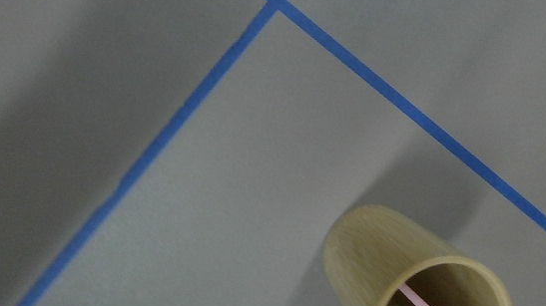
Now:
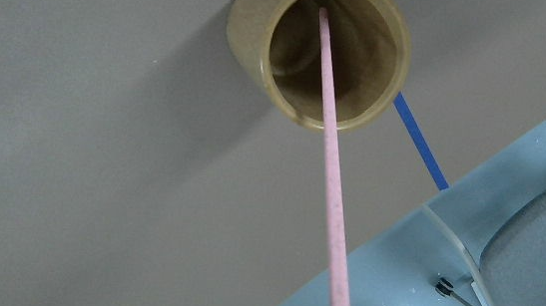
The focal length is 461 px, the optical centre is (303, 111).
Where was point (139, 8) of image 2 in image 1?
[292, 232]
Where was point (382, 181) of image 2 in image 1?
out of view
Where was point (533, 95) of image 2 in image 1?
out of view
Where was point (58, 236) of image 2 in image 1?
out of view
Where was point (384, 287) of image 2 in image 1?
out of view
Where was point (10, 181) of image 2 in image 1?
out of view
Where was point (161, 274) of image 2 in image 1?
out of view
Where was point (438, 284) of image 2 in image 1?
out of view
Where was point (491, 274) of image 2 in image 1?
out of view
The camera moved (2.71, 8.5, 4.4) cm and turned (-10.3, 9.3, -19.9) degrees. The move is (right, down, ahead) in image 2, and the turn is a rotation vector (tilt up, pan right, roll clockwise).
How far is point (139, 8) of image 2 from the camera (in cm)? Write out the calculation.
Same point in image 1: (292, 232)
Lens distortion: small
Without the rotation = (292, 232) rotated by (10.3, -9.3, 19.9) degrees = (192, 126)
Parallax in y = 126 - 8 = 118 px
Pixels from centre = 126 - 111 = 15 px
Depth = (focal length · move down - pixels from centre · move ahead) / parallax = (461 · 8.5 - 15 · 4.4) / 118 = (3918.5 - 66) / 118 = 3852.5 / 118 = 32.6 cm
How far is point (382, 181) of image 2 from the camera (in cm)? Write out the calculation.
Same point in image 1: out of view, so can't triangulate
Depth ≈ 41.8 cm
